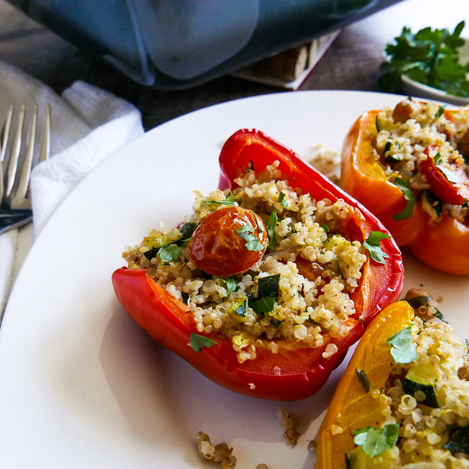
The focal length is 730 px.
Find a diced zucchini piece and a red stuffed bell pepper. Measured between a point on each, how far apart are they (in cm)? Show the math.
Diced zucchini piece: at (423, 384), depth ≈ 22.2 cm
Red stuffed bell pepper: at (288, 354), depth ≈ 24.3 cm
Difference across the image ≈ 4.0 cm
Depth difference = 24.3 - 22.2 = 2.1 cm
Total distance = sqrt(difference across the image^2 + depth difference^2) = sqrt(4.0^2 + 2.1^2) = 4.5 cm
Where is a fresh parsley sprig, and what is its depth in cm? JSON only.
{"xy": [407, 197], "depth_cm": 29.0}
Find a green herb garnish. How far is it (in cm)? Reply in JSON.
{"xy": [376, 439], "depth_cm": 21.6}
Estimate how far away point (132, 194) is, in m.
0.314
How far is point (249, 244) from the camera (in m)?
0.248
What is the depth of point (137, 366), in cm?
26.4
